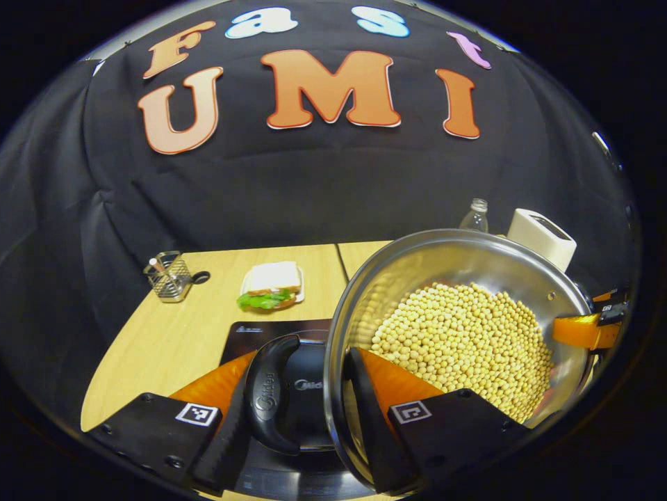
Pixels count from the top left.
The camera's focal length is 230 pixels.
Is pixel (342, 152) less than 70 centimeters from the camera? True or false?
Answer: true
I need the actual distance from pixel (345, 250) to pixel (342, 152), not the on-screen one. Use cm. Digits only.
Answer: 29.9
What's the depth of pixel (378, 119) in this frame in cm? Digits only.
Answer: 44.0
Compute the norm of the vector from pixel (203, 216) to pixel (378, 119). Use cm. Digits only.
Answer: 57.5
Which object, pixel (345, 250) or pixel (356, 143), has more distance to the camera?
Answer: pixel (345, 250)
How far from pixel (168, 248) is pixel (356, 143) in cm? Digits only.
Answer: 70.2
